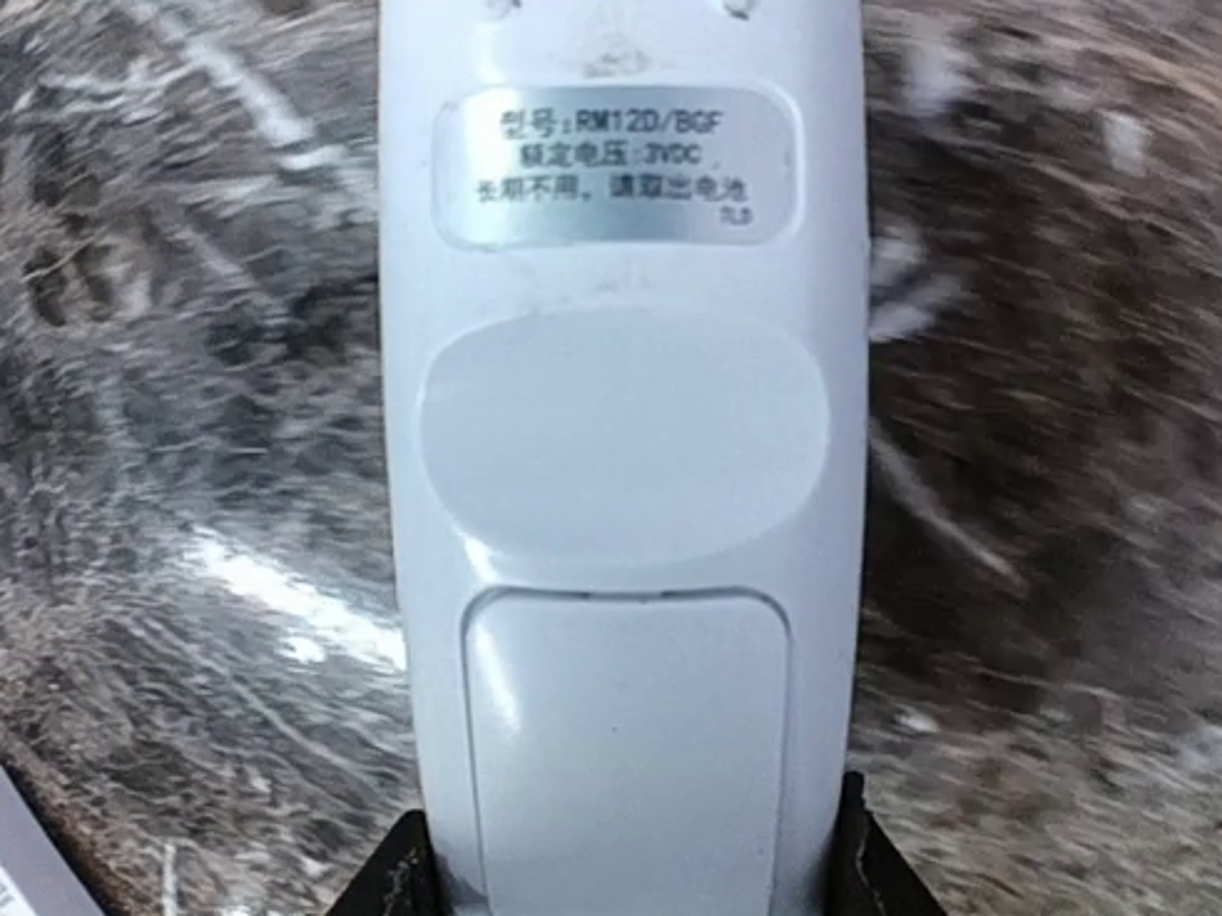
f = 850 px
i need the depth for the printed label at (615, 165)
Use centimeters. 6.2 centimeters.
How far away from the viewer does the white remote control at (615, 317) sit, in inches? 2.5 inches.
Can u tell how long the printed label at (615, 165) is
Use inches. 1.1 inches.
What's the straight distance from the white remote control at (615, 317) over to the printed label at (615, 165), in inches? 0.5 inches.
